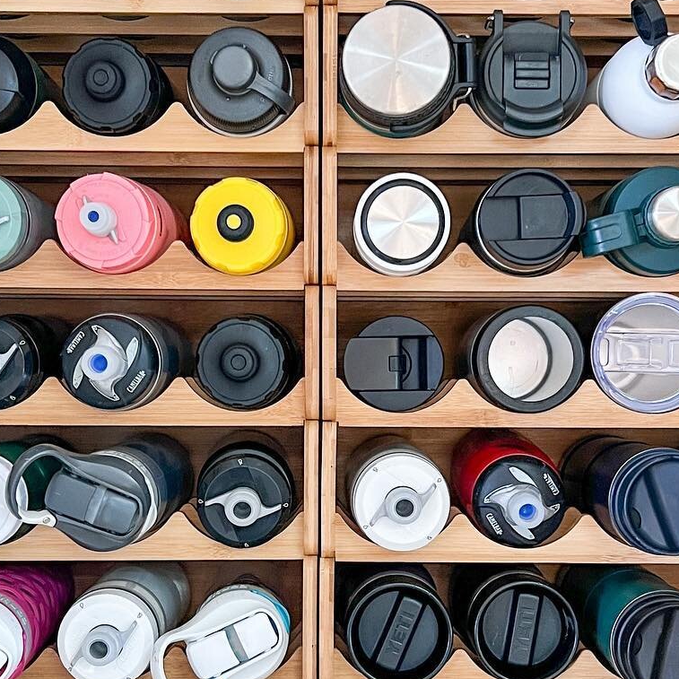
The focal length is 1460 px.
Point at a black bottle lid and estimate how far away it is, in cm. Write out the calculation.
Location: (515, 623)
Opposite edges: (455, 572), (566, 667)
Apparent size = √((566 - 455)² + (667 - 572)²) = 146 px
Physical size ≈ 9.1 cm
Depth = focal length · physical size / apparent size = 1460 · 9.1 / 146 = 91.0 cm
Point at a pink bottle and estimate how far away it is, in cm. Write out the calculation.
Location: (116, 223)
Opposite edges: (55, 217), (186, 231)
Apparent size = √((186 - 55)² + (231 - 217)²) = 132 px
Physical size ≈ 8.0 cm
Depth = focal length · physical size / apparent size = 1460 · 8.0 / 132 = 88.5 cm
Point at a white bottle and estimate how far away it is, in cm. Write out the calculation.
Location: (654, 77)
Opposite edges: (639, 137), (657, 1)
Apparent size = √((657 - 639)² + (137 - 1)²) = 137 px
Physical size ≈ 8.3 cm
Depth = focal length · physical size / apparent size = 1460 · 8.3 / 137 = 88.5 cm
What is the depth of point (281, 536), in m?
0.903
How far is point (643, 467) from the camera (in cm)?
89.2
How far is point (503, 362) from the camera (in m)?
0.911
